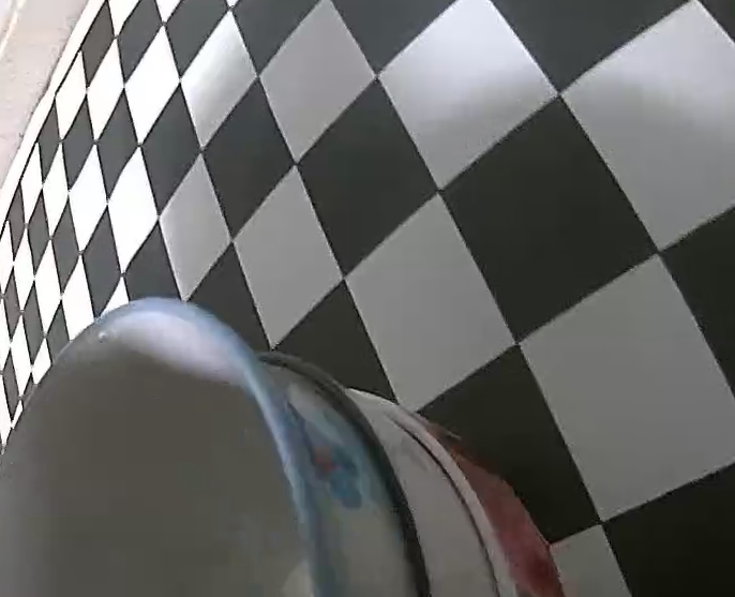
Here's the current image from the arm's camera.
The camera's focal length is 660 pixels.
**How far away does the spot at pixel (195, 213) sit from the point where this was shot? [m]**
0.239 m, roughly.

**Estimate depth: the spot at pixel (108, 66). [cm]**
Around 30.7 cm.

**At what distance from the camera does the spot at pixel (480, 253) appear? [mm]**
Somewhere near 153 mm.

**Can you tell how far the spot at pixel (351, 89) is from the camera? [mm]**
It's 186 mm away.

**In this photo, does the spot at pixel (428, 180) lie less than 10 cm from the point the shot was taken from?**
No

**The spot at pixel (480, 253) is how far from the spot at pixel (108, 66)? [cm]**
Around 24.7 cm.

